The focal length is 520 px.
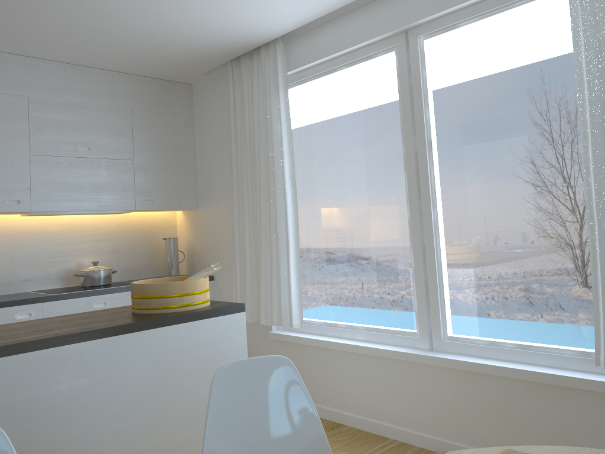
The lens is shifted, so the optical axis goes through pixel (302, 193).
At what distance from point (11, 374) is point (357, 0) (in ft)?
9.19

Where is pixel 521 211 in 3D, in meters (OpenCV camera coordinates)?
(1.13, 0.09, 2.70)

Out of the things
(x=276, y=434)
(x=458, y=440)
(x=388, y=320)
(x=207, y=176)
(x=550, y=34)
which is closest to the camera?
(x=276, y=434)

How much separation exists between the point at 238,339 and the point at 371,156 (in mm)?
1512

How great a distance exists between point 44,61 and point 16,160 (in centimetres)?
79

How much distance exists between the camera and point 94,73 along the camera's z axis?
4.21 meters

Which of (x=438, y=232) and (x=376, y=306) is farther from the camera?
(x=376, y=306)

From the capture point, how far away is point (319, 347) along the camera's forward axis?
3627 millimetres

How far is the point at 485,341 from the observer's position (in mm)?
2828

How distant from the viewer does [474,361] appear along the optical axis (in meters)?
2.75

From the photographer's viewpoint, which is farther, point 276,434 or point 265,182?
point 265,182

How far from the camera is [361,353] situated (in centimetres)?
335

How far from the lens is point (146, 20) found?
3.37 m

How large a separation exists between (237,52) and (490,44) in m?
1.99

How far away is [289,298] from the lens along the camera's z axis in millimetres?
3702

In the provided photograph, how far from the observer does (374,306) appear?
11.1 ft

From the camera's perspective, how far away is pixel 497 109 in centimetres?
280

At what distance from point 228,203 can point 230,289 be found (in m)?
0.73

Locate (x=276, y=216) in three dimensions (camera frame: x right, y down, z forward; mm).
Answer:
(-187, 165, 3803)

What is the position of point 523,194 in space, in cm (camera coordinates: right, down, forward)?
(114, 0, 270)

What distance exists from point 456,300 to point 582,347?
67cm

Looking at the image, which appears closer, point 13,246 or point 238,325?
point 238,325

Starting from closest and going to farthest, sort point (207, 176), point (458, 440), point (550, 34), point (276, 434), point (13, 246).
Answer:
point (276, 434) < point (550, 34) < point (458, 440) < point (13, 246) < point (207, 176)
